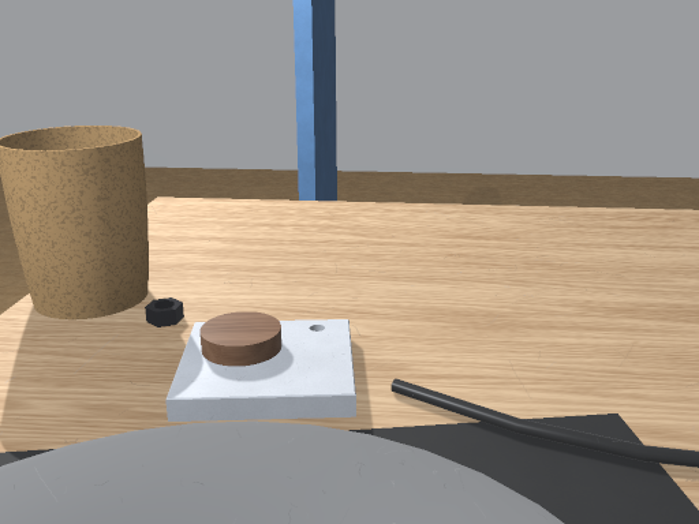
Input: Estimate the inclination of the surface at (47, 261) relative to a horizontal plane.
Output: 86°
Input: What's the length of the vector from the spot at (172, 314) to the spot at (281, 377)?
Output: 9.2 cm
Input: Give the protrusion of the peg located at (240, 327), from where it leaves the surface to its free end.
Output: 0.9 cm
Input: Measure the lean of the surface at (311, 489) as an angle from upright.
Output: 78°
